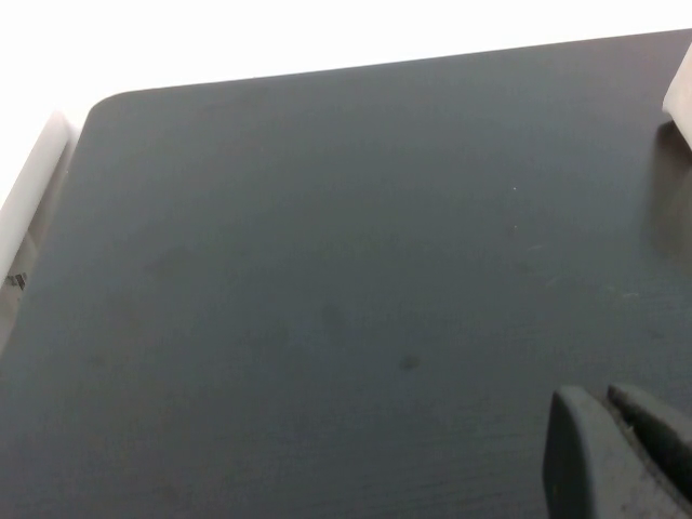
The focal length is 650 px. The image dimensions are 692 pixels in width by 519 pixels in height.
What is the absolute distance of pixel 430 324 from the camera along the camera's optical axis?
31.3 cm

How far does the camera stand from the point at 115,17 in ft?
1.661

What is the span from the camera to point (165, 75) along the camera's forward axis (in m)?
0.531

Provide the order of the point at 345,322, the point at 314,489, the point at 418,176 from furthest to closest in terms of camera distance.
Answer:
the point at 418,176
the point at 345,322
the point at 314,489

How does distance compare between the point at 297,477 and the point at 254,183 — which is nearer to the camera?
the point at 297,477

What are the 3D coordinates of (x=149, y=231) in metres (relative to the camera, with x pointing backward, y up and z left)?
(-0.375, 0.024, 0.110)

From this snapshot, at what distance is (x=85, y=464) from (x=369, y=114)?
0.300 meters

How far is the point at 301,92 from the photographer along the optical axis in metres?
0.492

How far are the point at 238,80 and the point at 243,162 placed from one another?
0.110 metres

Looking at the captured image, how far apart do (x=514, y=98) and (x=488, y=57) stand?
0.069 m

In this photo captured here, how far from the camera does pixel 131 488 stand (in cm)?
25.8

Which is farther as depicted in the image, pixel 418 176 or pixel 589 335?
pixel 418 176

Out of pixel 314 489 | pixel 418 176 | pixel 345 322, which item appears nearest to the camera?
pixel 314 489

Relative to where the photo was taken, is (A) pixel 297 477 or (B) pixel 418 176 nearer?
(A) pixel 297 477

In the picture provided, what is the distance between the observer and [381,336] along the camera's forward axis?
30.9cm

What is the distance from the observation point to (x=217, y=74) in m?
0.537

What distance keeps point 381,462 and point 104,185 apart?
255 mm

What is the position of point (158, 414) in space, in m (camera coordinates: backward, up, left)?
(-0.283, -0.060, 0.079)

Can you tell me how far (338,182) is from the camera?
404 mm

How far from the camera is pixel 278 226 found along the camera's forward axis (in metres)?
0.375

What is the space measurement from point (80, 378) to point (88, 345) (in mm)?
20

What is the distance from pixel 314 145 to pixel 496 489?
0.860 feet

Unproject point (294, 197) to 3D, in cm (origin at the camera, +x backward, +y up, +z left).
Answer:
(-39.5, 4.6, 2.9)
